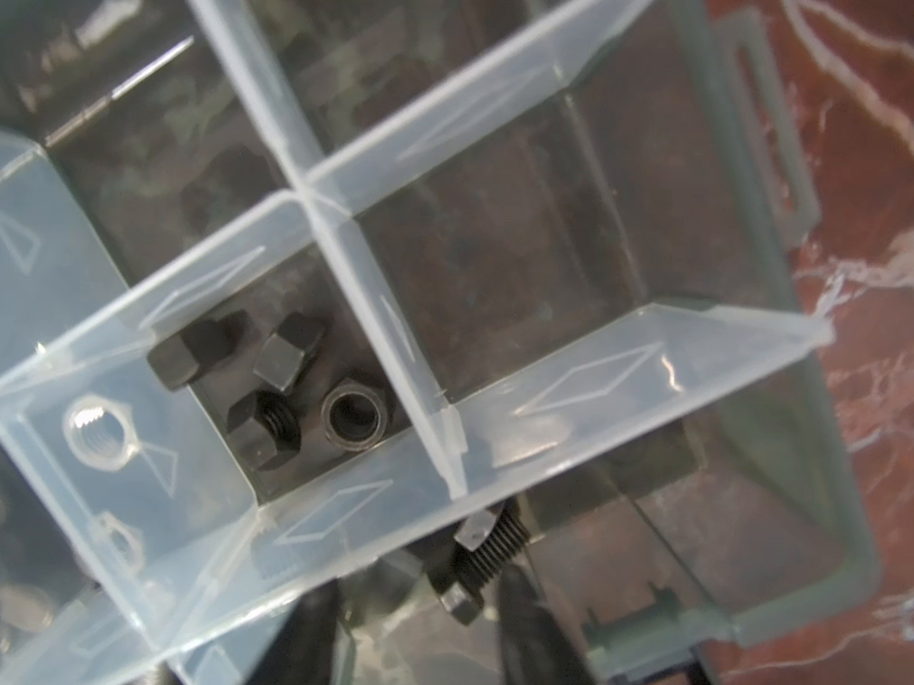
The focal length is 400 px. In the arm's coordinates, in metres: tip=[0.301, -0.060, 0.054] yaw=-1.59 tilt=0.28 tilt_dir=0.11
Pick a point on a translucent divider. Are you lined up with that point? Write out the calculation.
Translucent divider: at (352, 524)
Going straight down, the gripper lands at: (423, 483)
Gap right in the image ≈ -0.015 m
Gap up in the image ≈ 0.014 m (measured in the arm's xy plane; from this camera angle, the point appears below the landing spot)
Image right, in the arm's axes = (cos(yaw), sin(yaw)) = (cos(-1.59), sin(-1.59)) = (-0.019, -1.000)
Image up, in the arm's axes = (-sin(yaw), cos(yaw)) = (1.000, -0.019)
Move = gap right · image right + gap up · image up = -0.015 · (-0.019, -1.000) + 0.014 · (1.000, -0.019) = (0.014, 0.015) m
Target = tip + move = (0.301, -0.060) + (0.014, 0.015) = (0.315, -0.045) m
Distance to move = √(0.014² + 0.015²) = 0.021 m
Lined up (within 0.02 m)? 0.021 ≥ 0.02, so no
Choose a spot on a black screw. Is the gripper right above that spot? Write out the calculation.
Black screw: at (478, 558)
Going straight down, the gripper lands at: (423, 483)
Gap right in the image ≈ 0.018 m
Gap up in the image ≈ -0.016 m
Image right, in the arm's axes = (cos(yaw), sin(yaw)) = (cos(-1.59), sin(-1.59)) = (-0.019, -1.000)
Image up, in the arm's axes = (-sin(yaw), cos(yaw)) = (1.000, -0.019)
Move = gap right · image right + gap up · image up = 0.018 · (-0.019, -1.000) + (-0.016) · (1.000, -0.019) = (-0.016, -0.018) m
Target = tip + move = (0.301, -0.060) + (-0.016, -0.018) = (0.285, -0.078) m
Distance to move = √((-0.016)² + (-0.018)²) = 0.024 m
Lined up (within 0.02 m)? 0.024 ≥ 0.02, so no
